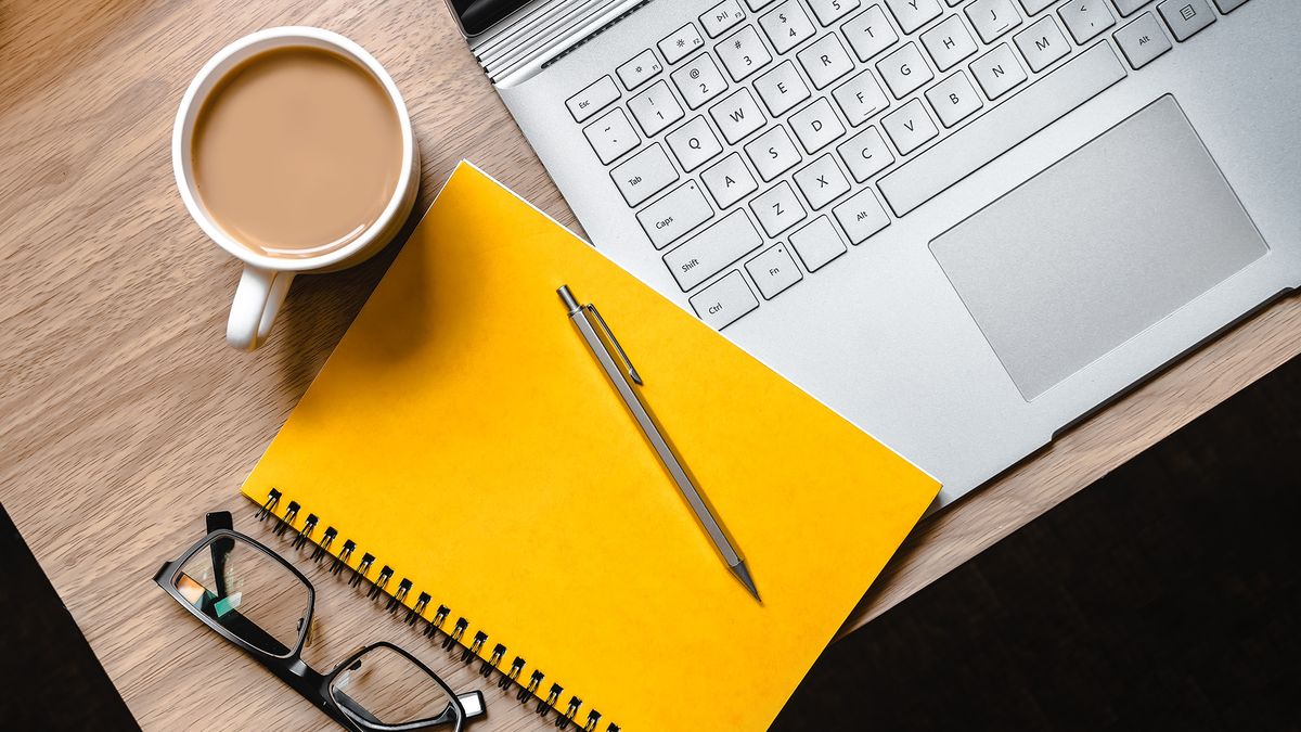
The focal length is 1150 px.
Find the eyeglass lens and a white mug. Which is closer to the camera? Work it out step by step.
Eyeglass lens: pixel (246, 594), depth: about 45.6 cm
White mug: pixel (260, 266), depth: about 39.3 cm
Compare the depths: 39.3 < 45.6
Answer: white mug
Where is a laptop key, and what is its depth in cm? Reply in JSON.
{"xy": [1002, 129], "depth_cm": 42.8}
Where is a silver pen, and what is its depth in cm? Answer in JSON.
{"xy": [652, 426], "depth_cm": 43.9}
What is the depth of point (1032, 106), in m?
0.427
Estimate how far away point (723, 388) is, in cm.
44.0
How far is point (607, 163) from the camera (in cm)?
43.0
